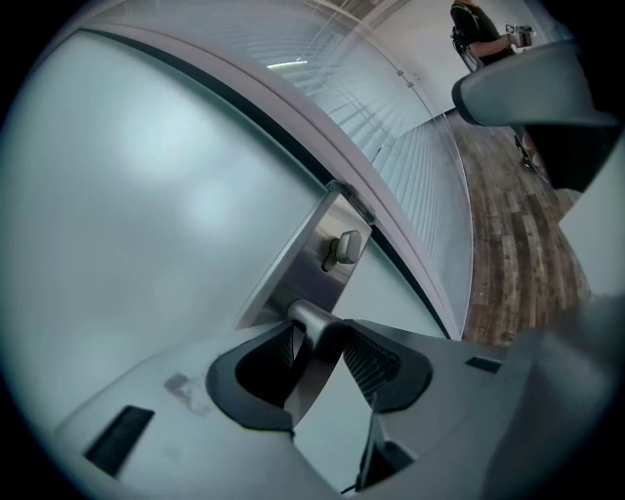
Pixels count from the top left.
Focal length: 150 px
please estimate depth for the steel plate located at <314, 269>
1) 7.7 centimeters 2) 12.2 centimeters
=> 2)
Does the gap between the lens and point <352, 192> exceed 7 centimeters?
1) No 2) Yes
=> 2)
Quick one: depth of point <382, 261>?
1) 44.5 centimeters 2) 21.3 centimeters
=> 2)
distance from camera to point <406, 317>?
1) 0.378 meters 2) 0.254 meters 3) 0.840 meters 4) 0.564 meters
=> 2)
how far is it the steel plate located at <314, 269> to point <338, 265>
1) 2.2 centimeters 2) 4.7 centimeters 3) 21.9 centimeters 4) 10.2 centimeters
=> 1)
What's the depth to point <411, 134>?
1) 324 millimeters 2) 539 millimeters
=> 1)
